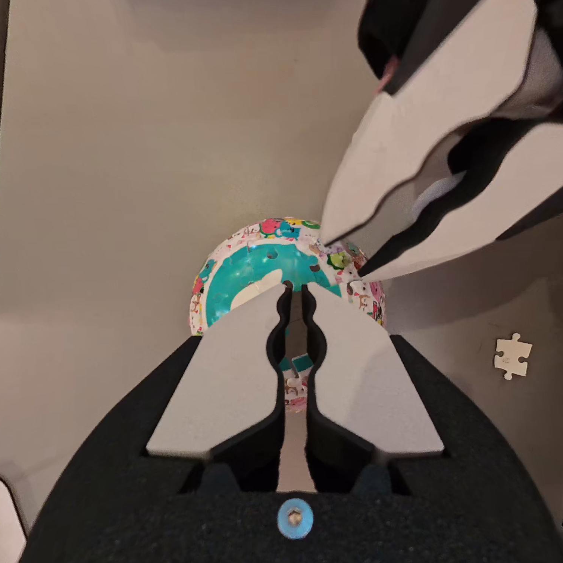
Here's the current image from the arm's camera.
> Which object lies further away from the lens, pixel (317, 237) or pixel (57, 325)?
pixel (57, 325)
> How much distance separates the camera from pixel (97, 406)? Answer in m. Just the number.
0.30
> Where along the depth axis is the plain grey table located at (143, 153), counting from the camera? Answer in m. Just the number.
0.31
> which is deeper pixel (520, 95) or pixel (83, 391)
pixel (83, 391)
> From the camera, how far is pixel (396, 171)? Answer in m. Just the number.
0.11
> What is the depth value of pixel (492, 215)? Answer in m. Just the number.
0.11
> Based on this photo, what's the distance between the plain grey table located at (143, 153) and pixel (97, 406)? Answer in m. Just the number.
0.25
